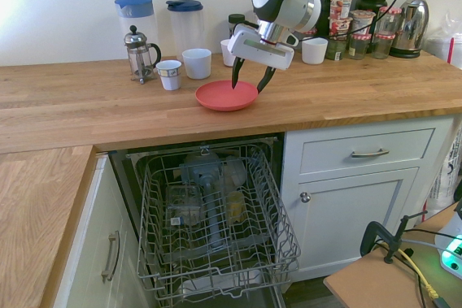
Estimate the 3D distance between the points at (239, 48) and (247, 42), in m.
0.028
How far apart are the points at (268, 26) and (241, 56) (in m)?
0.110
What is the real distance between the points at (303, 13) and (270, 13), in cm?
9.0
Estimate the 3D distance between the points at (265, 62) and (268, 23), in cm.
11.4
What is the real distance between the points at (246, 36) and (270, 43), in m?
0.071
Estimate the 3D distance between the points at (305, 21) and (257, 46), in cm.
17.2
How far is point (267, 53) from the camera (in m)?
0.934
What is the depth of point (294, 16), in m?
0.766
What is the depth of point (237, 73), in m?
0.952
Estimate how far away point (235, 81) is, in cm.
96.7
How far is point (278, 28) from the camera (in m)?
0.871
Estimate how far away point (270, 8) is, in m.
0.730
